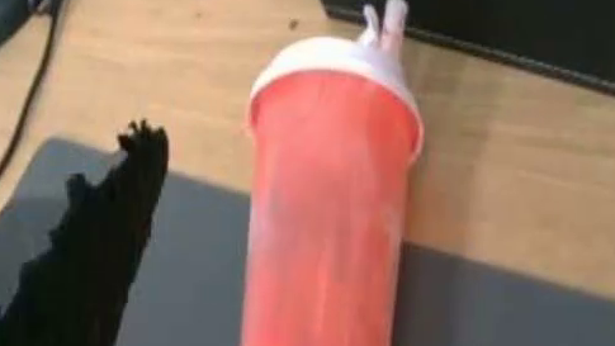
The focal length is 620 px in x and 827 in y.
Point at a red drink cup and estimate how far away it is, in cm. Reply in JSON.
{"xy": [335, 121], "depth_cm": 28.2}
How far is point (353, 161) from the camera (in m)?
0.279
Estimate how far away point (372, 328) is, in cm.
26.4
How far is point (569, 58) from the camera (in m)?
0.330
